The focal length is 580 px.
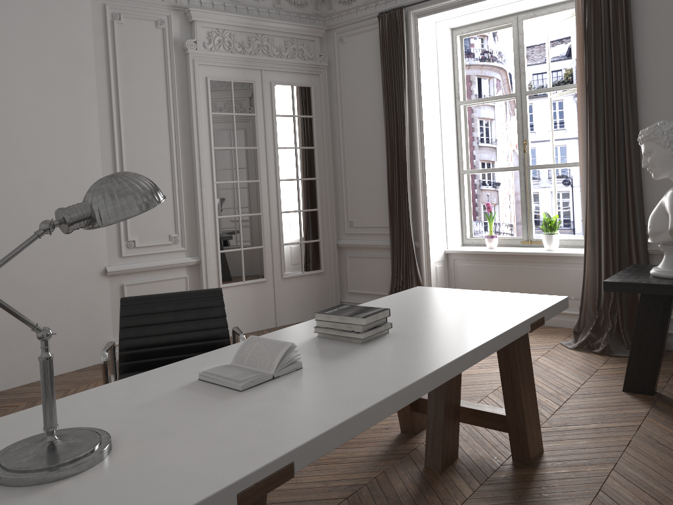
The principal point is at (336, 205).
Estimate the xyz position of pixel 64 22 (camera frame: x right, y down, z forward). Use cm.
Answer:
(-226, -152, 482)

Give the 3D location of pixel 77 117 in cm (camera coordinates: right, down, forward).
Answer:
(-217, -74, 488)

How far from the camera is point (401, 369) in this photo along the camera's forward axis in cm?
195

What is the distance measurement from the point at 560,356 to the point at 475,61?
219 inches

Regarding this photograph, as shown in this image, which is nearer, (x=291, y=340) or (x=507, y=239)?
(x=291, y=340)

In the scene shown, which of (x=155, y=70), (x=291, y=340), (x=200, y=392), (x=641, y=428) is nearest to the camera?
(x=200, y=392)

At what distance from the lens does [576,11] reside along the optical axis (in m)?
4.67

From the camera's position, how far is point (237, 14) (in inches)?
223

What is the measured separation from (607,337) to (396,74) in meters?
3.04

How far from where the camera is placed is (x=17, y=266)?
448cm

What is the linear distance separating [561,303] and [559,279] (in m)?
2.57

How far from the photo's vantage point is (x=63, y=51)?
4.81 m

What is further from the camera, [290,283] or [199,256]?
[290,283]

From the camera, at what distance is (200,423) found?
159 centimetres

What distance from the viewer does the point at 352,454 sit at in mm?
2995

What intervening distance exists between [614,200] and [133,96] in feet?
13.6

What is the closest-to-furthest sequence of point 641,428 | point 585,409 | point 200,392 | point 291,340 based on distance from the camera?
point 200,392 → point 291,340 → point 641,428 → point 585,409

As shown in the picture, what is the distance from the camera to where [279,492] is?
2.66m

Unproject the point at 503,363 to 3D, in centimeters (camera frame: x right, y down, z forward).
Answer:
(78, 74, 272)

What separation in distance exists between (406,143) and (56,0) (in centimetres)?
331

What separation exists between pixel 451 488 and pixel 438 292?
106cm

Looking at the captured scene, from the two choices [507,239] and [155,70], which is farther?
[507,239]

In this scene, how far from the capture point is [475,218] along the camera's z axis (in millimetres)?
8964
